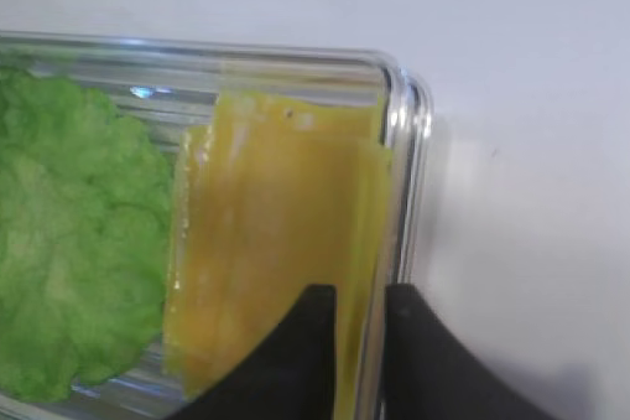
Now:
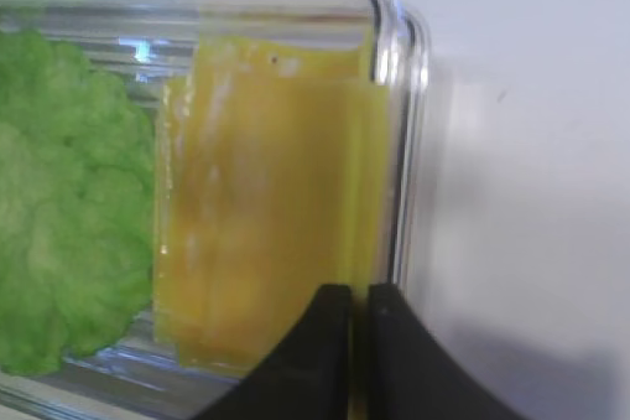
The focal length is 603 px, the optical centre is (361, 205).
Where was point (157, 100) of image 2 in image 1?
[178, 146]
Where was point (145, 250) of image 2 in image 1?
[158, 286]
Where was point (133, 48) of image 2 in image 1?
[157, 97]
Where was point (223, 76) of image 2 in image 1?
[242, 126]
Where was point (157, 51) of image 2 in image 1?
[180, 101]
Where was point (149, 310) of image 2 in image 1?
[159, 342]
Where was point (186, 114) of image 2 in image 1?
[205, 159]
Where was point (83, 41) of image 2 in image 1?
[111, 88]
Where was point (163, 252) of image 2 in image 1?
[176, 287]
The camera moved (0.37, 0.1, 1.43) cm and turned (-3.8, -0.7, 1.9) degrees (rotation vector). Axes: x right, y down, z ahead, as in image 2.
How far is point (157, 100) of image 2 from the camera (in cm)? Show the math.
Same point in image 1: (178, 146)
Lens distortion: small
Without the rotation = (178, 146) rotated by (3.8, 0.7, -1.9) degrees = (182, 112)
Shift in x = 182 - 157 = 25 px
Pixels from centre = 182 - 361 = -179 px
Depth = (focal length * move right - pixels from centre * move ahead) / shift = (603 * 0.37 - (-179) * 1.43) / 25 = (223.11 - (-255.97)) / 25 = 479.08 / 25 = 19.2 cm
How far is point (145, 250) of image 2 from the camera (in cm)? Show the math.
Same point in image 1: (158, 286)
Lens distortion: small
Without the rotation = (158, 286) rotated by (3.8, 0.7, -1.9) degrees = (170, 252)
Shift in x = 170 - 145 = 25 px
Pixels from centre = 170 - 361 = -191 px
Depth = (focal length * move right - pixels from centre * move ahead) / shift = (603 * 0.37 - (-191) * 1.43) / 25 = (223.11 - (-273.13)) / 25 = 496.24 / 25 = 19.8 cm
